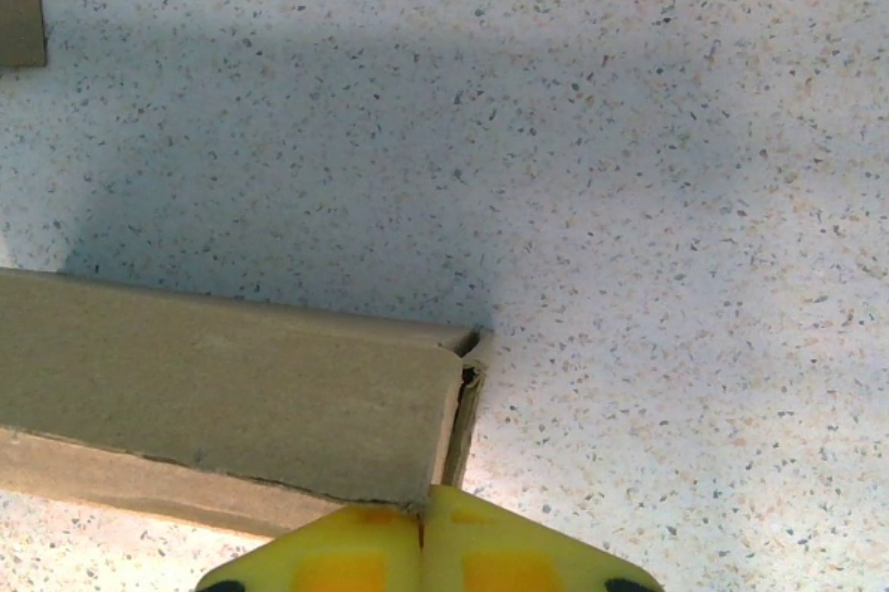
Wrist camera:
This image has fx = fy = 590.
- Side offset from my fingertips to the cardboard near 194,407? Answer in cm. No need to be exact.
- 4 centimetres to the left.
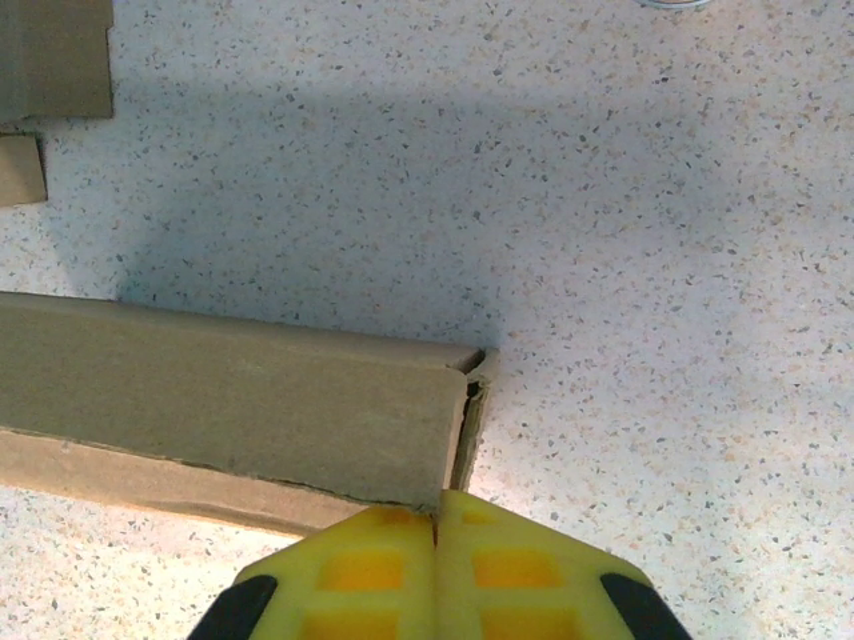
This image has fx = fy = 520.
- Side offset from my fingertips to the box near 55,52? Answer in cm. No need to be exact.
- 20 centimetres to the left.
